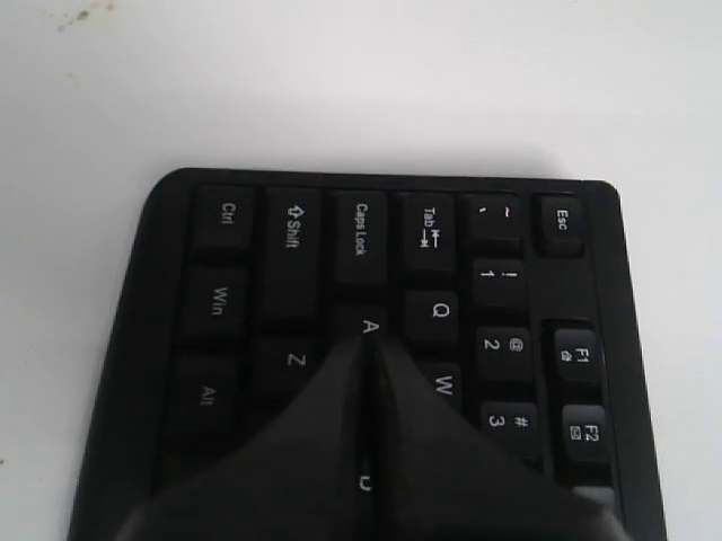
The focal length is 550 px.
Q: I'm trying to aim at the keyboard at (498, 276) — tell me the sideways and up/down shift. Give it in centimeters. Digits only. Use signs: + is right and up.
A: [3.6, 1.3]
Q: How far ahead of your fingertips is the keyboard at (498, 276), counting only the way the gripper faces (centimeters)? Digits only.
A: 3.8
